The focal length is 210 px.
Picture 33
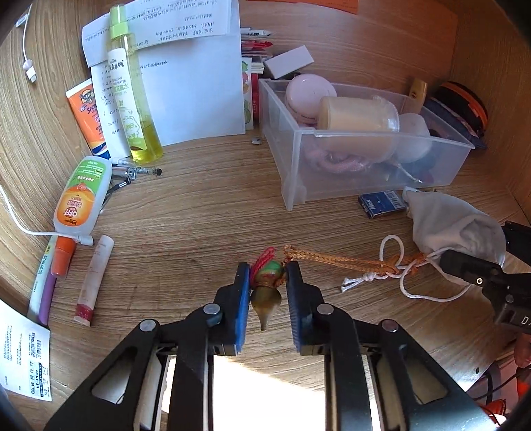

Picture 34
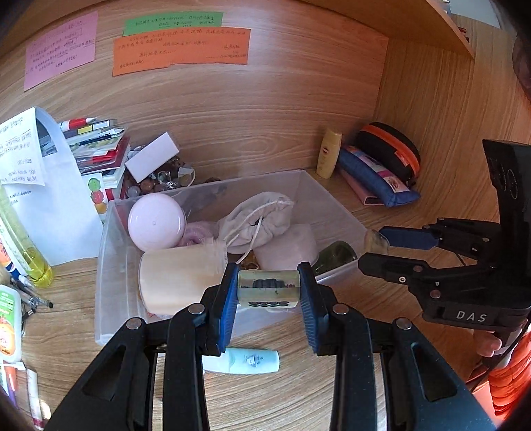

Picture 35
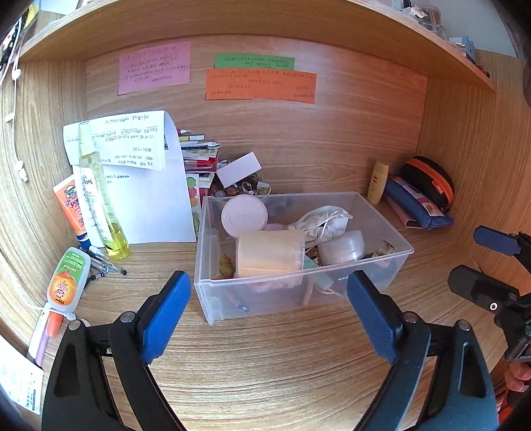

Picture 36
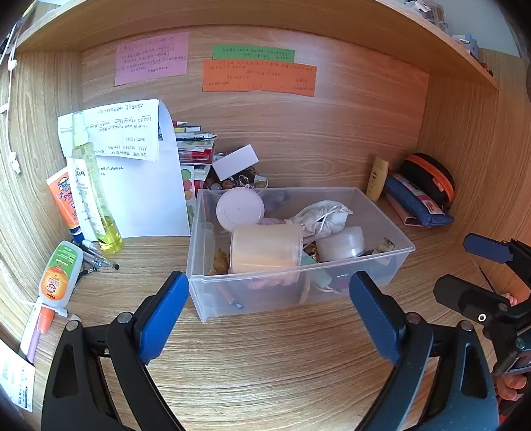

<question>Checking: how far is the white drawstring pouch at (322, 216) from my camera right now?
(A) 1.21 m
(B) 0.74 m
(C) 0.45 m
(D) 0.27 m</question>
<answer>(D) 0.27 m</answer>
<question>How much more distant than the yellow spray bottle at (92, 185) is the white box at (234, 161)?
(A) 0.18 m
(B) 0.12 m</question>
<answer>(B) 0.12 m</answer>
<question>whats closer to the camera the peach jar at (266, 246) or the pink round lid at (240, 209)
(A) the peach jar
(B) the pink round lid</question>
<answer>(A) the peach jar</answer>
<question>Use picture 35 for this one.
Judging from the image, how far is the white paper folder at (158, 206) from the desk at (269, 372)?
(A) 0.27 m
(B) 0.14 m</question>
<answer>(A) 0.27 m</answer>
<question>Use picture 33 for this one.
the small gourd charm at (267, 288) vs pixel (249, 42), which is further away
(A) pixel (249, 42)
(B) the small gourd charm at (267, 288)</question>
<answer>(A) pixel (249, 42)</answer>
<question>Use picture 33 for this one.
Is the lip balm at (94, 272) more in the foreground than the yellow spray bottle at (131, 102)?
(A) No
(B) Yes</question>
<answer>(B) Yes</answer>
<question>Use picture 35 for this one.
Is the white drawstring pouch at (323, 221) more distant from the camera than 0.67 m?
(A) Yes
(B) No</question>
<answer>(B) No</answer>
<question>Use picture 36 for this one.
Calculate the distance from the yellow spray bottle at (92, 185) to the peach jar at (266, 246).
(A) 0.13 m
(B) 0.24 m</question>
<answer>(B) 0.24 m</answer>
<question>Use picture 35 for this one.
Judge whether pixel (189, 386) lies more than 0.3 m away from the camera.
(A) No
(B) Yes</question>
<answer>(A) No</answer>
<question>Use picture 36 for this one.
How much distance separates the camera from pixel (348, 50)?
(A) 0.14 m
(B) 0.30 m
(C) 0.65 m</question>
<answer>(B) 0.30 m</answer>
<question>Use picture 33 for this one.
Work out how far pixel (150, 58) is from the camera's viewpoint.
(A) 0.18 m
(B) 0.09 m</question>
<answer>(A) 0.18 m</answer>
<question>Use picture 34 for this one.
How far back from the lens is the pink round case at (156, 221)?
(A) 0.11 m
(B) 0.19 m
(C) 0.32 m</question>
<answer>(B) 0.19 m</answer>
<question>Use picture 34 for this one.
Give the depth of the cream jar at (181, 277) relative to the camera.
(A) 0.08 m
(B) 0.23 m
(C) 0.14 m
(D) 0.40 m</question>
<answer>(C) 0.14 m</answer>
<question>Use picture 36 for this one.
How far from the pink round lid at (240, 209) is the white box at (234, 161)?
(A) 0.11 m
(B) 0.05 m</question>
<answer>(A) 0.11 m</answer>
